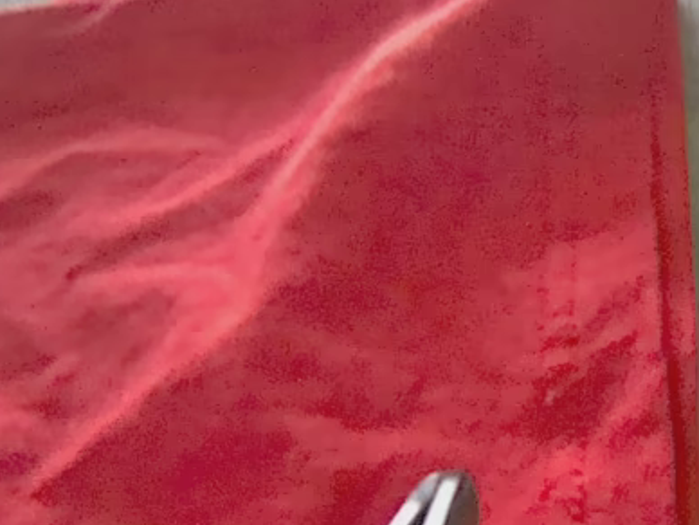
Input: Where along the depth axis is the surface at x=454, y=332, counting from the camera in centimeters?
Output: 13.1 cm
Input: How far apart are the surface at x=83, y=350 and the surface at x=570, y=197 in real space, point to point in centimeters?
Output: 7.8 cm
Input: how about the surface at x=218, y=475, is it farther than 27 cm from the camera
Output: no
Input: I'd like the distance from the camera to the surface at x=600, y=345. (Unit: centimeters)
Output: 11.9 cm
